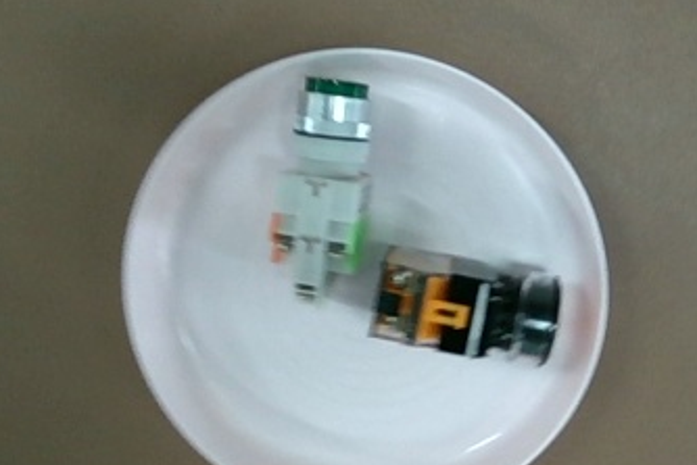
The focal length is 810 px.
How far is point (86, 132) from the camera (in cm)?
31.9
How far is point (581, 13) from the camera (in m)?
0.299
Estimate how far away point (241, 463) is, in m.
0.328
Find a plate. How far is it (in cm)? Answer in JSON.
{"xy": [341, 422], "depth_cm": 33.5}
